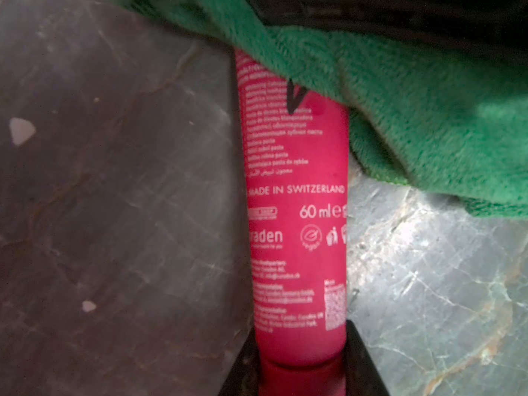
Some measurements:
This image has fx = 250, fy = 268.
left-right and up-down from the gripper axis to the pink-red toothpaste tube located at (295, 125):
2 mm to the left, then 71 mm up
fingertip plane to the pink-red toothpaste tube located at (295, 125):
12 mm
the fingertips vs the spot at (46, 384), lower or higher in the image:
higher
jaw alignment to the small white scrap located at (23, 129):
99 mm to the left, then 66 mm up
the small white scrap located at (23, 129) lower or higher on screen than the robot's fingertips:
higher
